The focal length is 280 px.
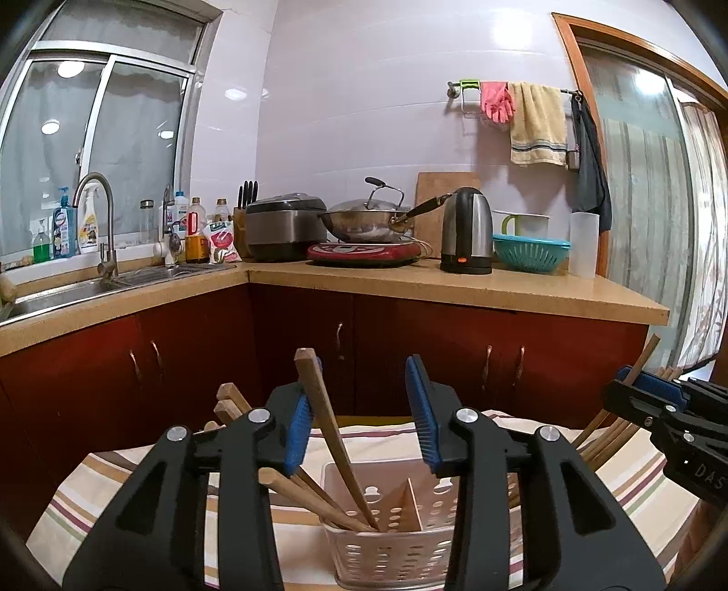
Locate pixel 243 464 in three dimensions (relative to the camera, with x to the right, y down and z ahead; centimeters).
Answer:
(-3.0, 4.3, 5.6)

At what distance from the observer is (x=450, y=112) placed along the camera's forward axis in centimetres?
96.3

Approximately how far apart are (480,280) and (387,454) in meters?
0.433

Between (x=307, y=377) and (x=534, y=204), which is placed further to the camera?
(x=534, y=204)

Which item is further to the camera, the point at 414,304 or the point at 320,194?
the point at 320,194

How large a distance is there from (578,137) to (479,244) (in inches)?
27.73

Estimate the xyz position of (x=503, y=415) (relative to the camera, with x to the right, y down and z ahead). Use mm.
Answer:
(250, 221, 431)

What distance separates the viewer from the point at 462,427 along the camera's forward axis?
0.073 m

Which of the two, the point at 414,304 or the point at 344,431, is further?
the point at 414,304

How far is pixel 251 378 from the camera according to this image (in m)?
0.831

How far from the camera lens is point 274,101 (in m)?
1.308

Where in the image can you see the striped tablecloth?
[97,491]

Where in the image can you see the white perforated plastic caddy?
(391, 553)

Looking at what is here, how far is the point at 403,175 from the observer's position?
1.109 meters

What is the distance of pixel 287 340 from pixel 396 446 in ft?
1.654

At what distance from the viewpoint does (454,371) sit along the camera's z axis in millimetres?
589

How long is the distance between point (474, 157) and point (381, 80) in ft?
1.937

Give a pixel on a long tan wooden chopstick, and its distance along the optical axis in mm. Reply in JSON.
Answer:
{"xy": [335, 437], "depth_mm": 93}

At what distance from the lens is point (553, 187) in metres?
0.856

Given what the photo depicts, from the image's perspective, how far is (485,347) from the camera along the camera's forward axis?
0.548 meters
